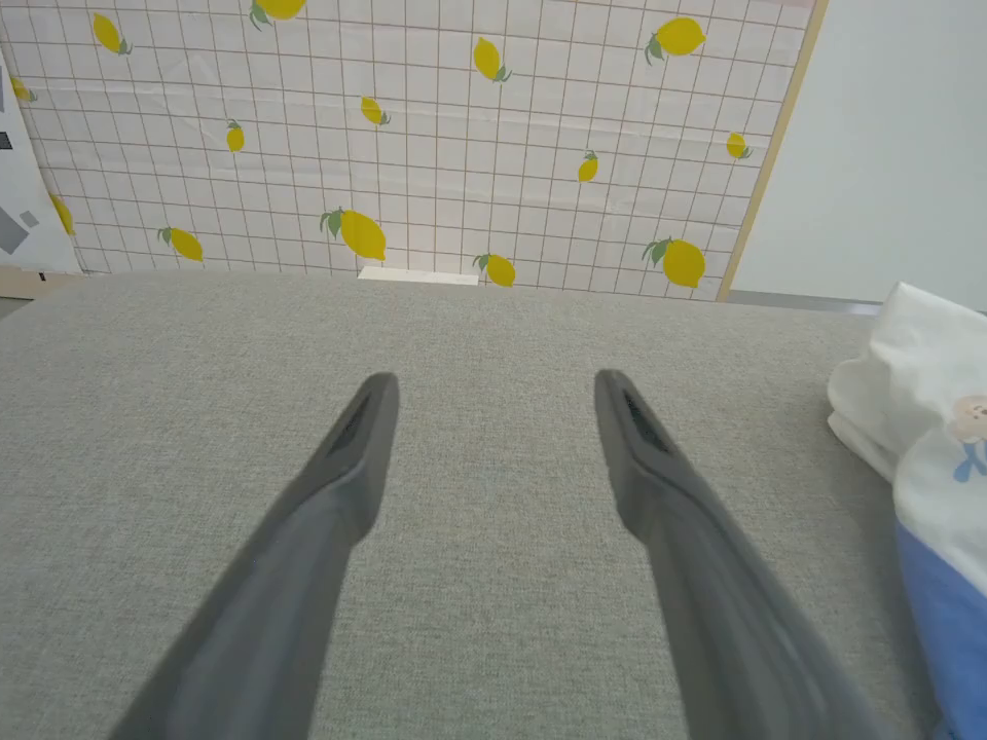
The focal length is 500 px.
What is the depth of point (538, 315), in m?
0.380
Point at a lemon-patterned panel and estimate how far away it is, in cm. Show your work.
Position in the image: (439, 133)
Opposite edges: (36, 150), (776, 150)
Span in the image = 776 − 36 = 740 px
Physical span ≈ 125.8 cm
Depth = focal length × physical span ÷ span in the image = 500 × 125.8 ÷ 740 = 85.0 cm
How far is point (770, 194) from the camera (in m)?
1.001
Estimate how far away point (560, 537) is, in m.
0.209
